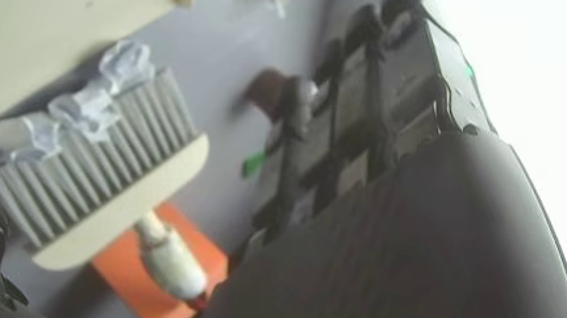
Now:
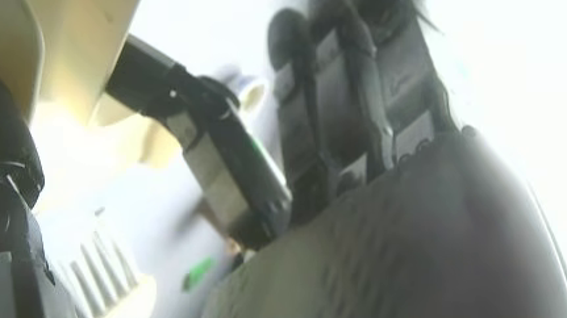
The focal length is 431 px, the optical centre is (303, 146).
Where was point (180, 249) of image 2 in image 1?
[236, 130]
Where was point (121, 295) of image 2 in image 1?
[180, 144]
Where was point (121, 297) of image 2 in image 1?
[180, 142]
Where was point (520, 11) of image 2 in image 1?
out of view
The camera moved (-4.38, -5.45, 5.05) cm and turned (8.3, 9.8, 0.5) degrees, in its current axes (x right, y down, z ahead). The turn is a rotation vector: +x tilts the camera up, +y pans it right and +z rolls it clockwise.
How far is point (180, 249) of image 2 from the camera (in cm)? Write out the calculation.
Same point in image 1: (236, 130)
Lens distortion: small
Without the rotation = (236, 130) rotated by (-8.3, -9.8, -0.5) degrees = (157, 194)
Disparity in y = 194 − 249 = -55 px
Pixels from centre = 194 − 146 = 48 px
Depth = (focal length × move down − pixels from centre × move ahead) ÷ disparity = (431 × (-5.45) − 48 × 5.05) ÷ (-55) = (-2348.95 − 242.4) ÷ (-55) = -2591.35 ÷ (-55) = 47.1 cm
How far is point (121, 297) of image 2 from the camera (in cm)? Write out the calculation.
Same point in image 1: (180, 142)
Lens distortion: small
Without the rotation = (180, 142) rotated by (-8.3, -9.8, -0.5) degrees = (94, 208)
Disparity in y = 208 − 297 = -89 px
Pixels from centre = 208 − 146 = 62 px
Depth = (focal length × move down − pixels from centre × move ahead) ÷ disparity = (431 × (-5.45) − 62 × 5.05) ÷ (-89) = (-2348.95 − 313.1) ÷ (-89) = -2662.05 ÷ (-89) = 29.9 cm
